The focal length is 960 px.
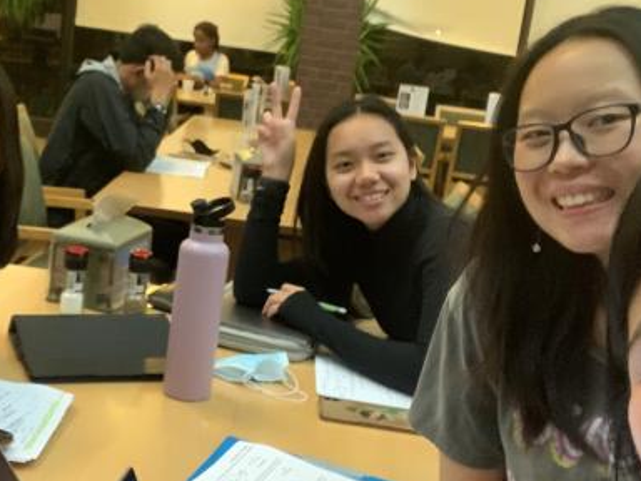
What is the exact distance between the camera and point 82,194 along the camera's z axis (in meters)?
3.49

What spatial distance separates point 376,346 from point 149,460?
0.60 metres

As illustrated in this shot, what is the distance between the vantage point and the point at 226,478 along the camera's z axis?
1.43 metres

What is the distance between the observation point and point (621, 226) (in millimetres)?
844

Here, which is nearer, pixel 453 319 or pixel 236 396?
pixel 453 319

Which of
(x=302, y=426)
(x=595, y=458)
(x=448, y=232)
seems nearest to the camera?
(x=595, y=458)

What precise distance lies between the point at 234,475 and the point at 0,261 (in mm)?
733

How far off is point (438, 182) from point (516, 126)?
573cm

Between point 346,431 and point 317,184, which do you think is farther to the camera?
point 317,184

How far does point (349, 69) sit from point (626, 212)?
6503mm

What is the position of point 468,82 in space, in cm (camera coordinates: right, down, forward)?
(127, -136, 831)

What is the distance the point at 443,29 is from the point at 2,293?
6.62m

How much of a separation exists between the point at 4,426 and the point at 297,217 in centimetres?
117

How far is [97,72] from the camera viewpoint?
3.82 metres

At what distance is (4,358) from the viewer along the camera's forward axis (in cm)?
178

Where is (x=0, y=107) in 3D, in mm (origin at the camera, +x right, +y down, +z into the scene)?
(-590, -245, 1729)

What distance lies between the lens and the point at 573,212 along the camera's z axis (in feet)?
4.02

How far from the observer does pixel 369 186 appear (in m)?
2.24

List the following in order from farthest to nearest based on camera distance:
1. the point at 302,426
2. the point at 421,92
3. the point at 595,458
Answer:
the point at 421,92, the point at 302,426, the point at 595,458

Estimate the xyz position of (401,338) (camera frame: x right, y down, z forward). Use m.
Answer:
(0.18, 0.22, 2.18)

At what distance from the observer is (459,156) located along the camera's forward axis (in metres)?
6.44

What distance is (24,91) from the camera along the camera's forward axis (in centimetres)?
844

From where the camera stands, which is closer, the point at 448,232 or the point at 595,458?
the point at 595,458
